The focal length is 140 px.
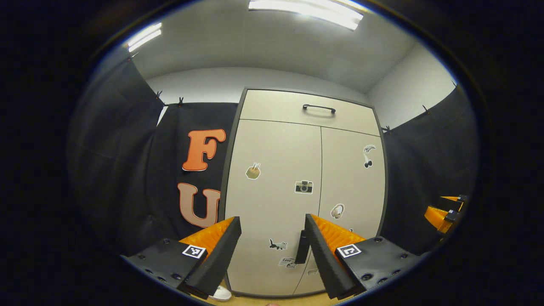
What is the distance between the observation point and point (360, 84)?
59.30 inches

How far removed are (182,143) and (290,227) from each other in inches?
33.64

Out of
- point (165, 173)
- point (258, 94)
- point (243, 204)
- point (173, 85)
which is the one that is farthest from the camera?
point (173, 85)

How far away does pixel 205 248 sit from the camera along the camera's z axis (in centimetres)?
6.6

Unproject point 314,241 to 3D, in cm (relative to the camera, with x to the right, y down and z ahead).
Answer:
(3.9, 8.8, 9.5)

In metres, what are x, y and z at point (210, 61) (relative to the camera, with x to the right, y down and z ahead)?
(-0.964, -1.665, 1.483)

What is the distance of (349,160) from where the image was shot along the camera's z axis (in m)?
0.357

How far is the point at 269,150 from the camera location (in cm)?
37.7

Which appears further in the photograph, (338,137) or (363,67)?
(363,67)

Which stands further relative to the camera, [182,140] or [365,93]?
[365,93]

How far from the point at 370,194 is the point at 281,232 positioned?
0.930 ft

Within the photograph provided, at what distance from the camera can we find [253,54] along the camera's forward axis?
137.9cm

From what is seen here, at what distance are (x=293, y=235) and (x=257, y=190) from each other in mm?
173

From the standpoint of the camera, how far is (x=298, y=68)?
5.127ft

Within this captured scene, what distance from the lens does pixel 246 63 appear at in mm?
1558

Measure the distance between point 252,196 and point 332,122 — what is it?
357mm

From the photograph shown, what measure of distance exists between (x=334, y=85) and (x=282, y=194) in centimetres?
204.6

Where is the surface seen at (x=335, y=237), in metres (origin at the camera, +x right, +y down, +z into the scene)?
(0.054, 0.079, 0.085)

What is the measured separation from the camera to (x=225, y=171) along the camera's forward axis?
35.8 cm

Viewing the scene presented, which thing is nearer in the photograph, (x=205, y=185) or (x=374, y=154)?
(x=374, y=154)

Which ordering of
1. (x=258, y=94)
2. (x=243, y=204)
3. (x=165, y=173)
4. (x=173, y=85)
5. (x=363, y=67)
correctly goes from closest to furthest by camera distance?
(x=243, y=204)
(x=258, y=94)
(x=165, y=173)
(x=363, y=67)
(x=173, y=85)

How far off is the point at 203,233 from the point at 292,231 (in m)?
0.290

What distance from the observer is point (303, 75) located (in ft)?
5.381
